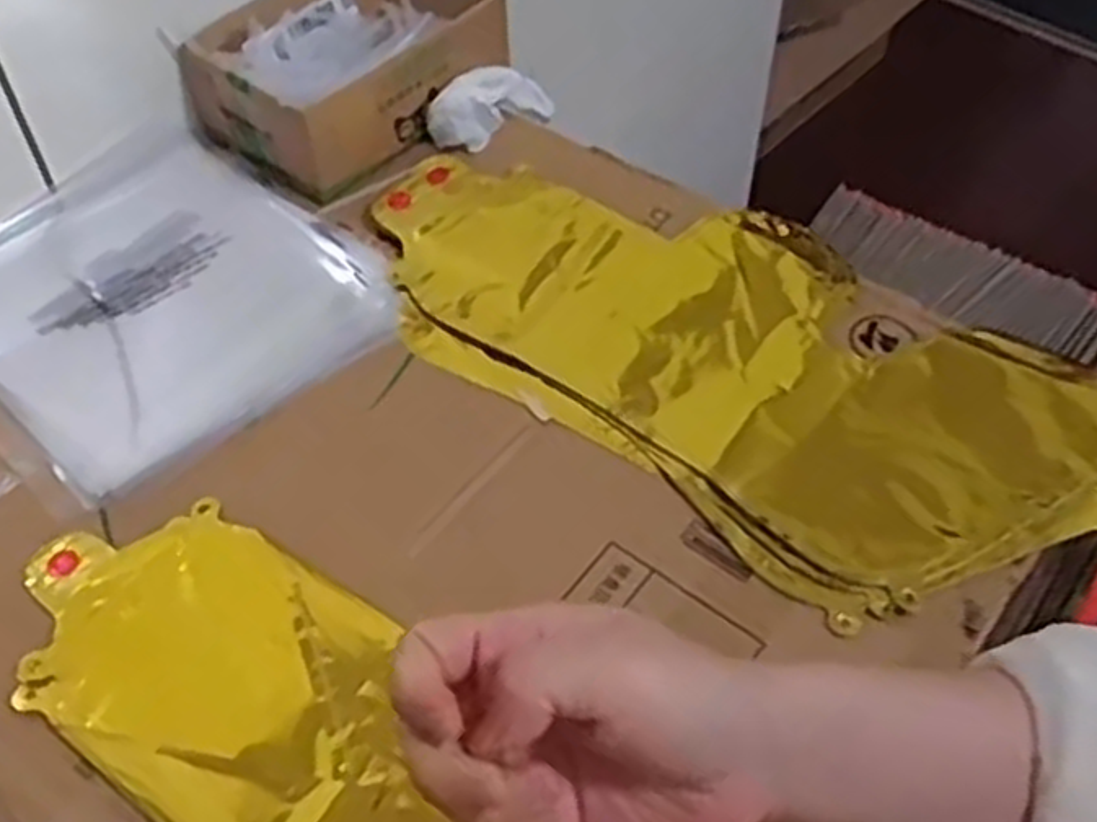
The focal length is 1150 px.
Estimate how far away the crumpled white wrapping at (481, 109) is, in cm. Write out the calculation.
Edge pixels: (428, 134), (539, 85)
True size: about 8.1 cm
Apparent size = sqrt((539 - 428)^2 + (134 - 85)^2) = 121 px
Depth = focal length * true size / apparent size = 1150 * 8.1 / 121 = 77.0 cm
